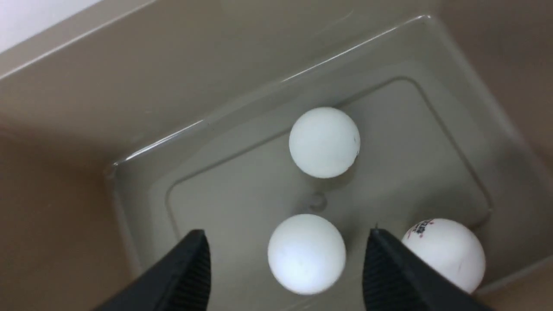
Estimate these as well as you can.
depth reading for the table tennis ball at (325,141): 21.1 cm
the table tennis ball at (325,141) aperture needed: 4.0 cm
